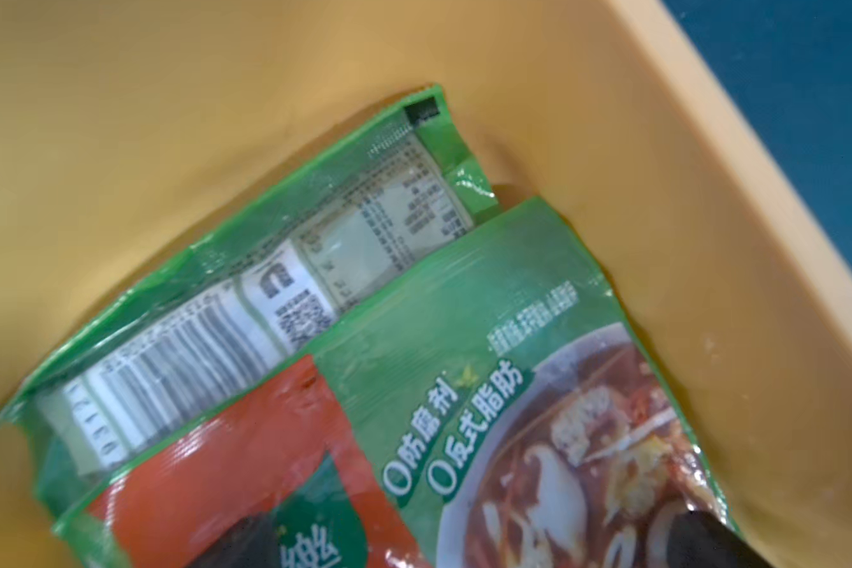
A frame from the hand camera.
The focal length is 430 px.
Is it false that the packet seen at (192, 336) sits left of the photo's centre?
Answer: no
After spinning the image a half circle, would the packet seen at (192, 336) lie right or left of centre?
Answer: right
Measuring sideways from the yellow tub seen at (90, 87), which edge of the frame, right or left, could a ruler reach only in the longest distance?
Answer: right
